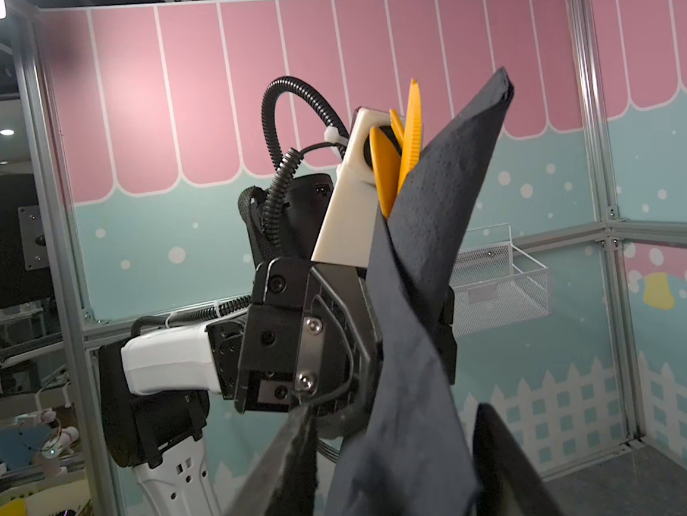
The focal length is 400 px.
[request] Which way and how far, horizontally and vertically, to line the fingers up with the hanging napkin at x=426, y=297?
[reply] Right 10 millimeters, up 20 millimeters
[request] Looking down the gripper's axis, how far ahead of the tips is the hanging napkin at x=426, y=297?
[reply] 22 millimeters
